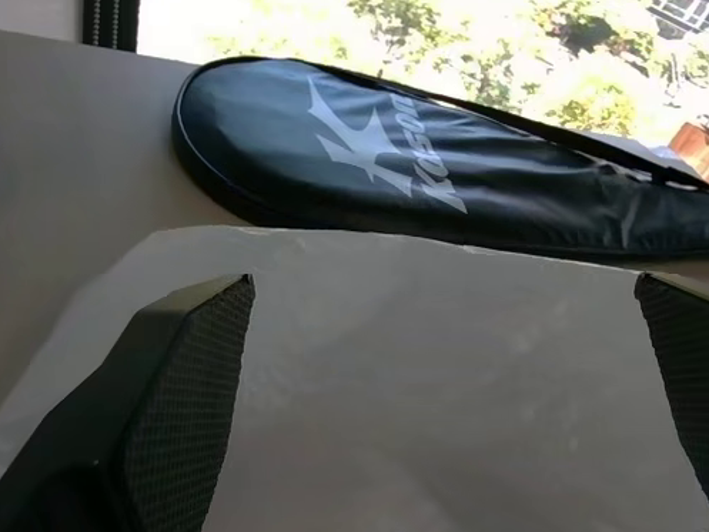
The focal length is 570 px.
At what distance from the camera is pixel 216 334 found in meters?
0.087

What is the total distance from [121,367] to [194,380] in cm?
1.0

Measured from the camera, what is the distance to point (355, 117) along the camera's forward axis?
453 mm

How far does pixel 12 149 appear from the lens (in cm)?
33.0

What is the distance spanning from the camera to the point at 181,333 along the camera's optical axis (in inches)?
2.95

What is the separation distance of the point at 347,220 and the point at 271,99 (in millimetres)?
132

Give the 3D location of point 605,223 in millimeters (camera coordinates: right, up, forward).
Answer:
(209, 35, 457)

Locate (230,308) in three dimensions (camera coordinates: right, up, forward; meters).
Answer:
(-0.020, -0.007, 0.094)

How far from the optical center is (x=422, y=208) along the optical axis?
1.253ft

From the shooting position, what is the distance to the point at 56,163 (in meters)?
0.332

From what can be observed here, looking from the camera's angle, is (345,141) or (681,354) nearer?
(681,354)

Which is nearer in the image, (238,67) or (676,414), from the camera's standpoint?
(676,414)

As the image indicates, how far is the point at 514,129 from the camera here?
527mm

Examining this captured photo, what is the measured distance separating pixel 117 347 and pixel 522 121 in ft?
1.702

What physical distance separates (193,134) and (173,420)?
0.327 meters

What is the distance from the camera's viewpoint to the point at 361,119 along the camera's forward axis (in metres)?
0.454

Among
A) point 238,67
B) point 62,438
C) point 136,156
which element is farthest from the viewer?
point 238,67

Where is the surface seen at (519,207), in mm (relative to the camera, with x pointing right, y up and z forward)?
(127, 45, 426)

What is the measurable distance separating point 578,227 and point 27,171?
37.6 cm

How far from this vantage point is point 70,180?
0.326 metres

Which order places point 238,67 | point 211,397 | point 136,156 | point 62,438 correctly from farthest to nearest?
point 238,67, point 136,156, point 211,397, point 62,438

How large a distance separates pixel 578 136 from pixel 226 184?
0.368m

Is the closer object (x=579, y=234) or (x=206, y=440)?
(x=206, y=440)
